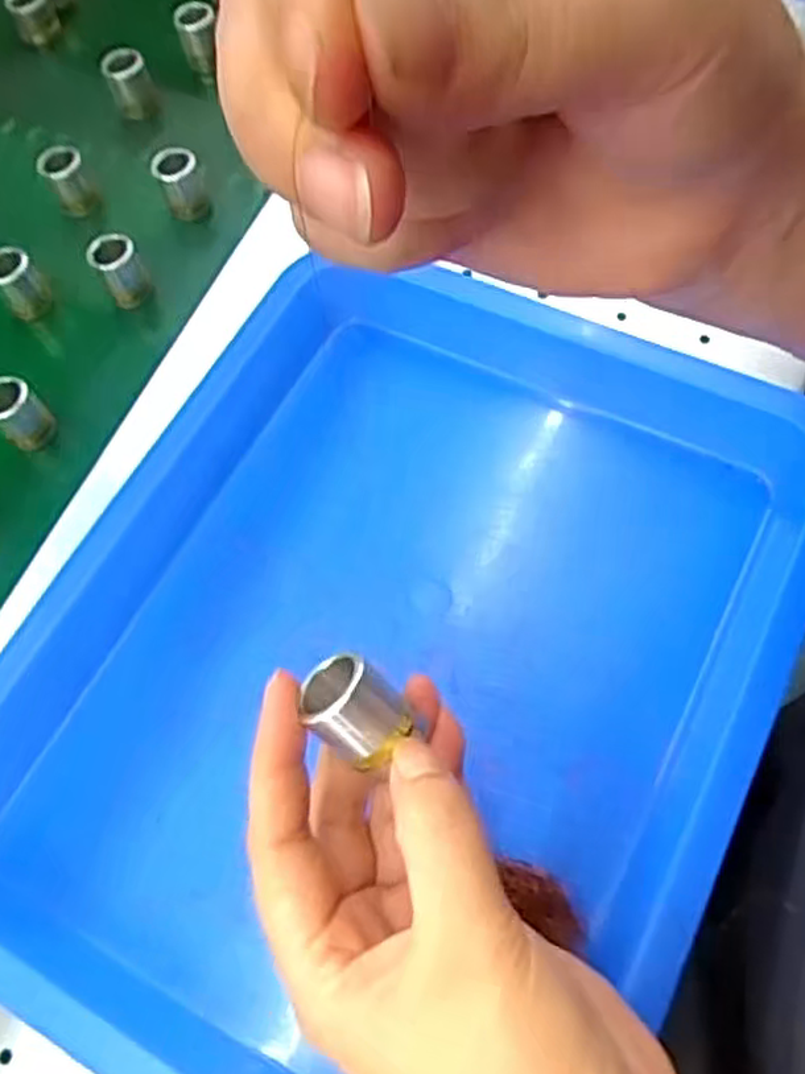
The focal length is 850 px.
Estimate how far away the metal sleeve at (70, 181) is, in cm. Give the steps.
Edges: (45, 149), (90, 212)
True size ≈ 4.4 cm
Size in pixels = √((90 − 45)² + (212 − 149)²) = 77 px
Depth = focal length × true size ÷ size in pixels = 850 × 4.4 ÷ 77 = 48.6 cm
